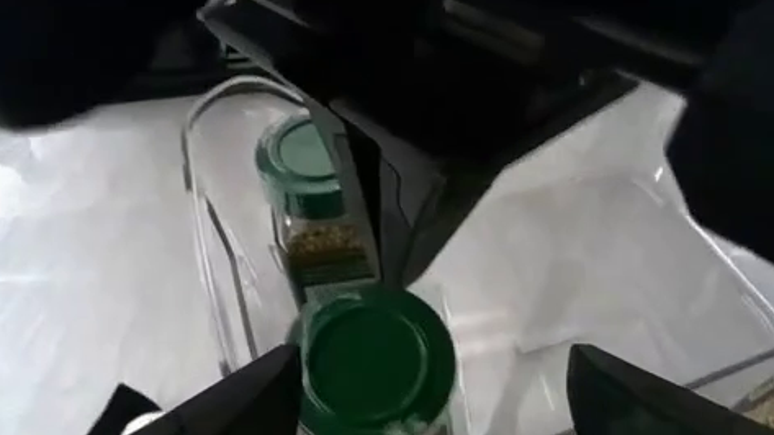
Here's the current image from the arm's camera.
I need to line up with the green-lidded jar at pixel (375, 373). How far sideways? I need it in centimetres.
left: 1.4 cm

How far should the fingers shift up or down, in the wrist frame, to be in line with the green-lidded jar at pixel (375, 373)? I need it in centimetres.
down: 0.7 cm

